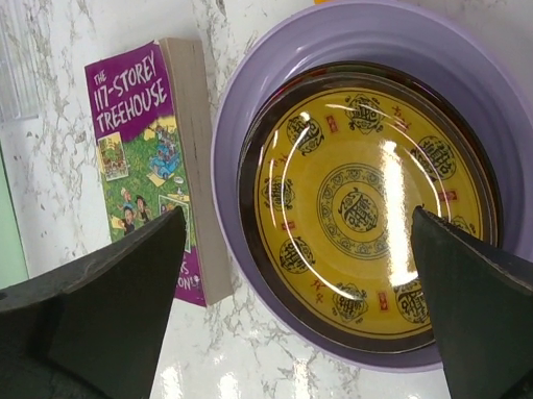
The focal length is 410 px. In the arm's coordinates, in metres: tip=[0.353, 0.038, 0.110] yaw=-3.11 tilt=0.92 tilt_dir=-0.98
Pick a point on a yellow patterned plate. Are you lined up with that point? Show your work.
Yellow patterned plate: at (372, 209)
Where the gripper would land if it went straight down: (384, 186)
Error right in the picture ≈ -0.007 m
Error up in the picture ≈ -0.014 m
Picture right, in the arm's axes = (cos(yaw), sin(yaw)) = (cos(-3.11), sin(-3.11)) = (-1.000, -0.032)
Picture up, in the arm's axes = (-sin(yaw), cos(yaw)) = (0.032, -1.000)
Move = error right × picture right + error up × picture up = -0.007 × (-1.000, -0.032) + (-0.014) × (0.032, -1.000) = (0.007, 0.014) m
Target = tip + move = (0.353, 0.038) + (0.007, 0.014) = (0.360, 0.052) m
Distance to move = √(0.007² + 0.014²) = 0.016 m
Lined up (within 0.02 m)? 0.016 < 0.02, so yes
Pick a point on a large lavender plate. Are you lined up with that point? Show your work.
Large lavender plate: at (513, 131)
Where the gripper would land if it went straight down: (384, 186)
Error right in the picture ≈ 0.059 m
Error up in the picture ≈ 0.030 m
Picture right, in the arm's axes = (cos(yaw), sin(yaw)) = (cos(-3.11), sin(-3.11)) = (-1.000, -0.032)
Picture up, in the arm's axes = (-sin(yaw), cos(yaw)) = (0.032, -1.000)
Move = error right × picture right + error up × picture up = 0.059 × (-1.000, -0.032) + 0.030 × (0.032, -1.000) = (-0.058, -0.032) m
Target = tip + move = (0.353, 0.038) + (-0.058, -0.032) = (0.295, 0.006) m
Distance to move = √((-0.058)² + (-0.032)²) = 0.066 m
Lined up (within 0.02 m)? 0.066 ≥ 0.02, so no
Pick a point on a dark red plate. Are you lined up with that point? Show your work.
Dark red plate: at (250, 158)
Where the gripper would land if it went straight down: (384, 186)
Error right in the picture ≈ -0.087 m
Error up in the picture ≈ 0.010 m
Picture right, in the arm's axes = (cos(yaw), sin(yaw)) = (cos(-3.11), sin(-3.11)) = (-1.000, -0.032)
Picture up, in the arm's axes = (-sin(yaw), cos(yaw)) = (0.032, -1.000)
Move = error right × picture right + error up × picture up = -0.087 × (-1.000, -0.032) + 0.010 × (0.032, -1.000) = (0.087, -0.007) m
Target = tip + move = (0.353, 0.038) + (0.087, -0.007) = (0.440, 0.031) m
Distance to move = √(0.087² + (-0.007)²) = 0.087 m
Lined up (within 0.02 m)? 0.087 ≥ 0.02, so no
